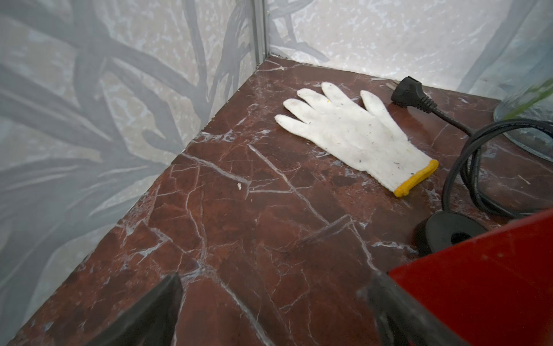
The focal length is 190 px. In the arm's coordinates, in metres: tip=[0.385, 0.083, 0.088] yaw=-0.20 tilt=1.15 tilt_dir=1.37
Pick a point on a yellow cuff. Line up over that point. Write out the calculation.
Yellow cuff: pixel (417, 178)
Spot straight below the gripper: (276, 305)
Gap right in the image: about 0.155 m
Gap up in the image: about 0.107 m
Image right, in the arm's axes = (cos(yaw), sin(yaw)) = (cos(-0.20), sin(-0.20)) = (0.980, -0.199)
Image up, in the arm's axes = (-sin(yaw), cos(yaw)) = (0.199, 0.980)
Move = gap right * image right + gap up * image up = 0.155 * (0.980, -0.199) + 0.107 * (0.199, 0.980) = (0.173, 0.074) m
Target = tip + move = (0.385, 0.083) + (0.173, 0.074) = (0.558, 0.157) m
Length of the move = sqrt(0.173^2 + 0.074^2) = 0.188 m
Lined up before moving (within 0.02 m)? 0.188 >= 0.02, so no
